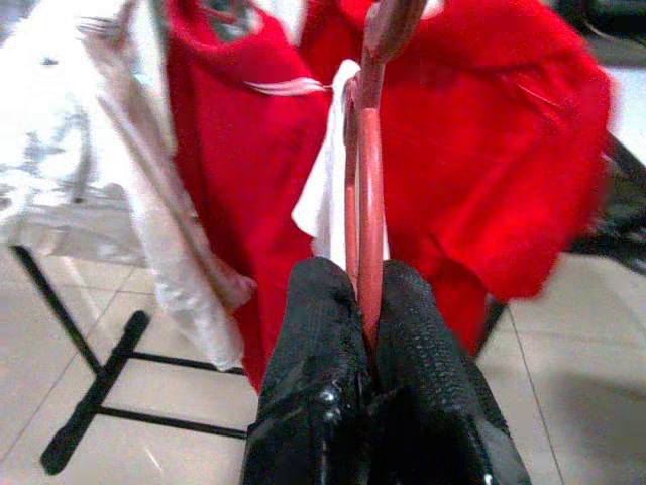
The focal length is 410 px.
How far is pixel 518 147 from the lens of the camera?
29.3 cm

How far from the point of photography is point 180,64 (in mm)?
362

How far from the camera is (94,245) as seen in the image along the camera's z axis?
0.41 metres

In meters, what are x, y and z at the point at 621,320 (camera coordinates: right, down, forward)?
(0.703, 0.193, 0.955)

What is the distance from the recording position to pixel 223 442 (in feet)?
2.53

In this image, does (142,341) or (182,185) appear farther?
(142,341)

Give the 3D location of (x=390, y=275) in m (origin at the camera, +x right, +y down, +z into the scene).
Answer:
(0.013, 0.007, 0.080)

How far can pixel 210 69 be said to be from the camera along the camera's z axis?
1.093 feet

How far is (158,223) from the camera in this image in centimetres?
34.5

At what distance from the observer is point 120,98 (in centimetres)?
31.5

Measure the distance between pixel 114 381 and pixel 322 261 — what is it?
924 millimetres

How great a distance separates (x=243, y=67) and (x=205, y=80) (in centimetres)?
6.8

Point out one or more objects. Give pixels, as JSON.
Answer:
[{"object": "red hanger", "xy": [368, 201]}]

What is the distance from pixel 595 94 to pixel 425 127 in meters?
0.12

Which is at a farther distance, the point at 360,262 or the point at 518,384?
the point at 518,384

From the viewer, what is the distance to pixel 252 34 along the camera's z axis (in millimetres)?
279

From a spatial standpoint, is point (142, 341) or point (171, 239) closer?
point (171, 239)

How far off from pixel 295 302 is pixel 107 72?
31.8 cm
